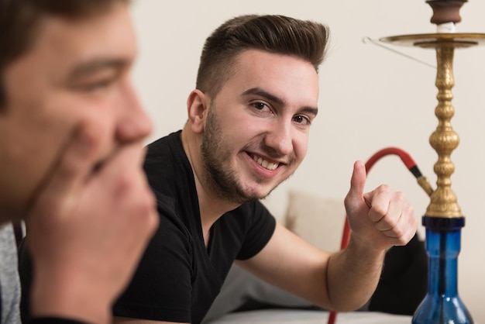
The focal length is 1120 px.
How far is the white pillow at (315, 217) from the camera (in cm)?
207.3
